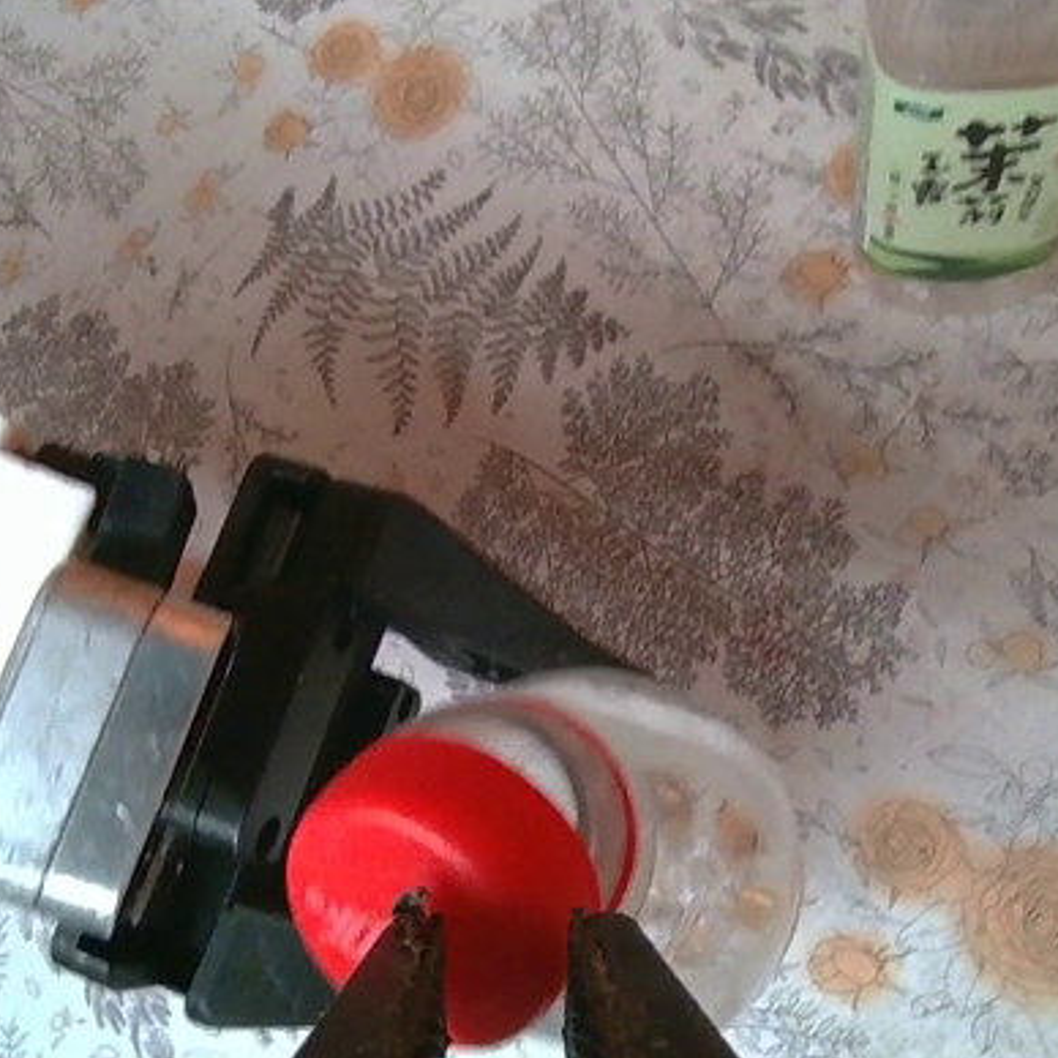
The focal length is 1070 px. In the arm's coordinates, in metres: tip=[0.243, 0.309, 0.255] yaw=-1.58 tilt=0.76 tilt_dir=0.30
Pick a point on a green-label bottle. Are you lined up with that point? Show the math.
Green-label bottle: pixel (999, 113)
Going straight down, the gripper lands at: (510, 966)
Gap right in the image ~ 0.080 m
Gap up in the image ~ 0.172 m
Image right, in the arm's axes = (cos(yaw), sin(yaw)) = (cos(-1.58), sin(-1.58)) = (-0.009, -1.000)
Image up, in the arm's axes = (-sin(yaw), cos(yaw)) = (1.000, -0.009)
Move = gap right * image right + gap up * image up = 0.080 * (-0.009, -1.000) + 0.172 * (1.000, -0.009) = (0.171, -0.082) m
New position = tip + move = (0.243, 0.309) + (0.171, -0.082) = (0.414, 0.227) m
Length of the move = sqrt(0.171**2 + (-0.082)**2) = 0.190 m
Lined up (within 0.02 m)? 0.190 >= 0.02, so no
